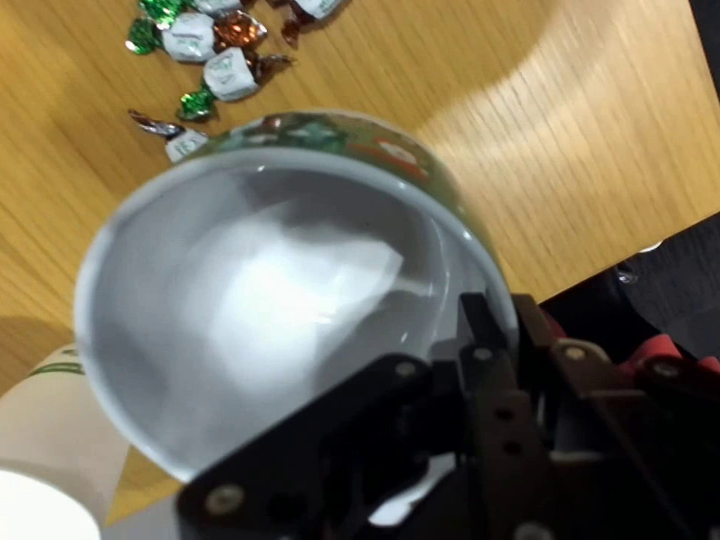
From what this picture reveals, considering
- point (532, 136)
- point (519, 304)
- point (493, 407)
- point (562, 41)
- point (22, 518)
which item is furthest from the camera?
point (532, 136)

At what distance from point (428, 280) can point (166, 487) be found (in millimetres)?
279

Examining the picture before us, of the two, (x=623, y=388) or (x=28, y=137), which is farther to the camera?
(x=28, y=137)

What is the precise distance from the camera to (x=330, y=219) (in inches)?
8.05

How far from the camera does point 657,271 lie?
1.154 m

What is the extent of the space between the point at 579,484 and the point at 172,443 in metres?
0.124

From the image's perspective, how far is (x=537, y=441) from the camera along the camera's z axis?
0.089m

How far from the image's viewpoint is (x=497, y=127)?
0.281 m

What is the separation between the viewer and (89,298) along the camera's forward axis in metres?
0.146

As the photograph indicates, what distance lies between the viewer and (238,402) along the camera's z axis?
194 millimetres

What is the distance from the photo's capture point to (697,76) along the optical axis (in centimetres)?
27.2

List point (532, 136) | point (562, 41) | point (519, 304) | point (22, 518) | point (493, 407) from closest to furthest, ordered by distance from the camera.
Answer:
point (493, 407), point (519, 304), point (22, 518), point (562, 41), point (532, 136)

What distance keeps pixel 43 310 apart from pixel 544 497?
0.318 meters

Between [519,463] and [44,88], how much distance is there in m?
0.279

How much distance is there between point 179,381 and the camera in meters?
0.183

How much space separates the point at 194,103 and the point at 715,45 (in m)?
1.041

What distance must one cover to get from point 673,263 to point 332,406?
1242mm

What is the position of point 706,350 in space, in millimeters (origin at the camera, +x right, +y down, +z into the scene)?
(818, 190, 1249)

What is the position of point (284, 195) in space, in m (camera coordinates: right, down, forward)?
(-0.027, -0.027, 0.198)

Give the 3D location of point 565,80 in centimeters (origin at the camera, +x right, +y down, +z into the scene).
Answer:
(10.3, -9.6, 27.2)

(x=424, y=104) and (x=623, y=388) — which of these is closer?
(x=623, y=388)

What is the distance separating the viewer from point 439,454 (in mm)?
125
